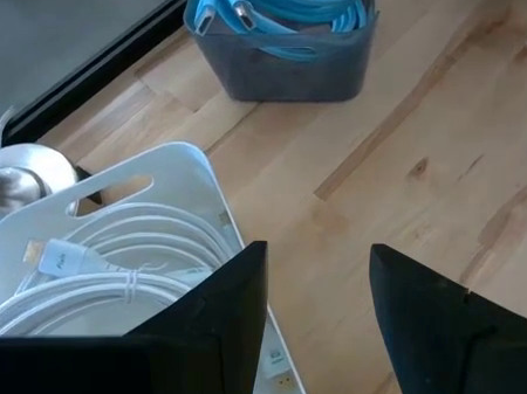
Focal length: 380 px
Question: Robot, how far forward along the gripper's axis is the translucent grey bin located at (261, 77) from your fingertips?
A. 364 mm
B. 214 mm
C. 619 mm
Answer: B.

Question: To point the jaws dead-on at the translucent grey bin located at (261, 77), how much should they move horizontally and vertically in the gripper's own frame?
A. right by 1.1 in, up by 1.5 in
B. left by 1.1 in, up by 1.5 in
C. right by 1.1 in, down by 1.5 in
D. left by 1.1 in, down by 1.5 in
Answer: B.

